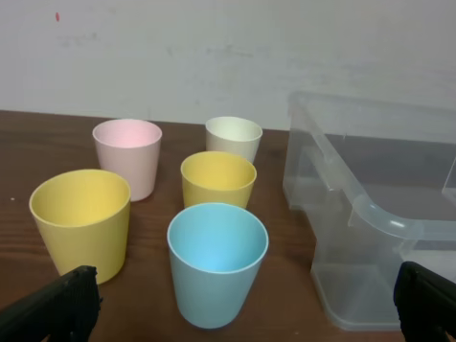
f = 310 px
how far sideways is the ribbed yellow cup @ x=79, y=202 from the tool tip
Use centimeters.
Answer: 15.0 left
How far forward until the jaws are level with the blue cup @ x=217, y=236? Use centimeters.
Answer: 15.2
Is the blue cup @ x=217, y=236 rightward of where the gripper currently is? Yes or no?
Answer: no
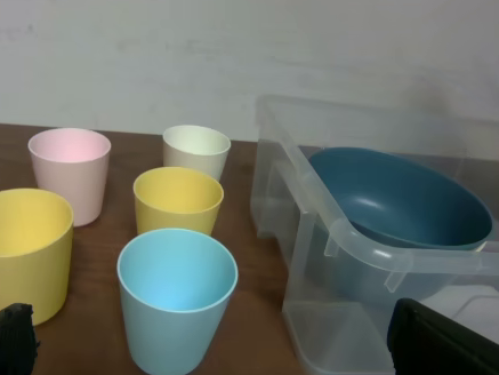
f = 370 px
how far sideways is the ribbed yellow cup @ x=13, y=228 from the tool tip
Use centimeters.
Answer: 15.1 left
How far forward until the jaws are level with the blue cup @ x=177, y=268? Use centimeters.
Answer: 15.1
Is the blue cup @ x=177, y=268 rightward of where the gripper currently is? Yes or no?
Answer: no
